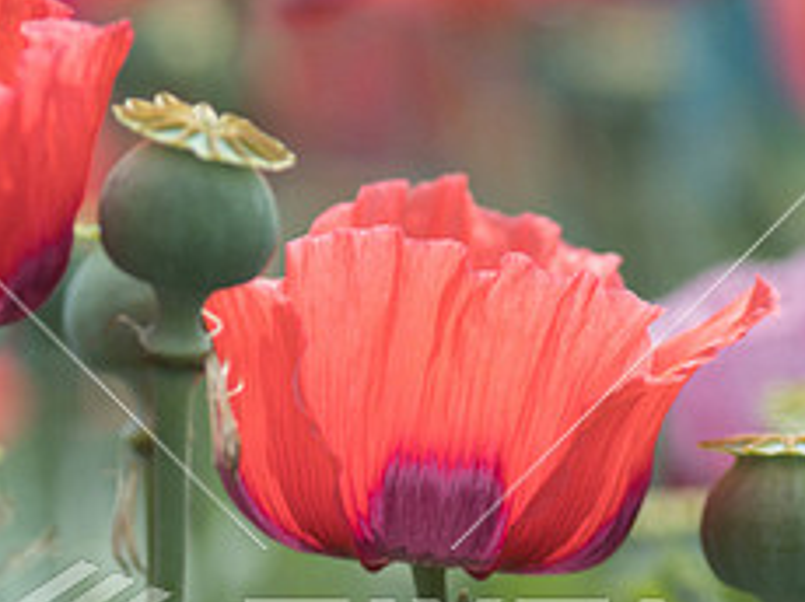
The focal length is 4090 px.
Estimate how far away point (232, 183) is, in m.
0.71
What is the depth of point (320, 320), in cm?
72.3
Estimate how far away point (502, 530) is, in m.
0.74
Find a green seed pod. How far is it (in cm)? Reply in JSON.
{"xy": [792, 533], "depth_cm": 75.5}
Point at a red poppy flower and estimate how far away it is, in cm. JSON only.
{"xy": [449, 386], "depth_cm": 73.0}
